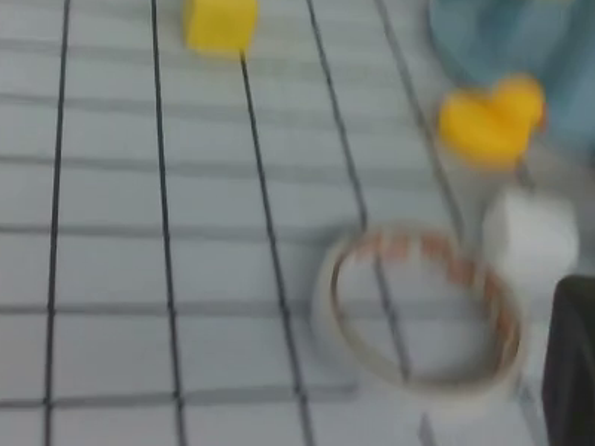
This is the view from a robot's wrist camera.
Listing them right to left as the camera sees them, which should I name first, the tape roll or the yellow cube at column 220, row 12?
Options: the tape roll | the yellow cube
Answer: the tape roll
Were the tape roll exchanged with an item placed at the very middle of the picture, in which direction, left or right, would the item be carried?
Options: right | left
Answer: right
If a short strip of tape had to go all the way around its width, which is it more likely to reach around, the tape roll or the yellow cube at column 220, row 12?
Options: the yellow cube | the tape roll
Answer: the yellow cube
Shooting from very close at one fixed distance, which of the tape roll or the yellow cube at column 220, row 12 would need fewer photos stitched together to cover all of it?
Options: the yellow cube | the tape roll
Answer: the yellow cube
